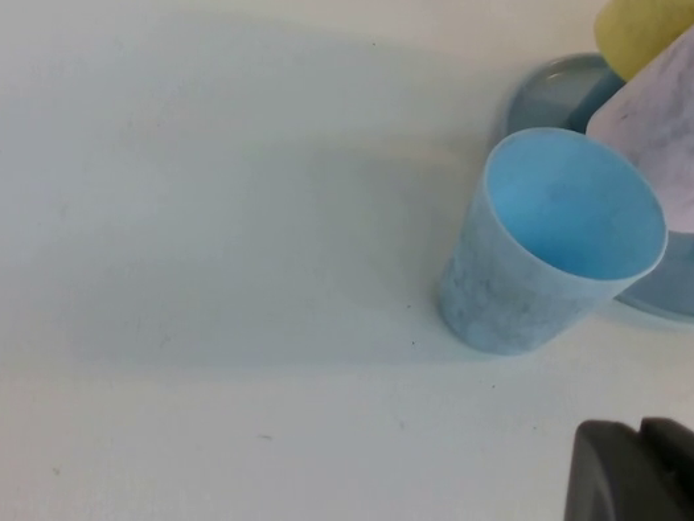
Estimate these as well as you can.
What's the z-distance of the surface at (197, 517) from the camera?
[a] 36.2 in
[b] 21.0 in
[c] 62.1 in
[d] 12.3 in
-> d
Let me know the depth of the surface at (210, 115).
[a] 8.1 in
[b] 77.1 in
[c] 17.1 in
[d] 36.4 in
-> c
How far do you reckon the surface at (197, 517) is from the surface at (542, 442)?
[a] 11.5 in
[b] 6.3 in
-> b
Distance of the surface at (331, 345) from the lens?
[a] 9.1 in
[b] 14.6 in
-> b
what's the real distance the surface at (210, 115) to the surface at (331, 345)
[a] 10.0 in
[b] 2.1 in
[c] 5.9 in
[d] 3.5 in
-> c
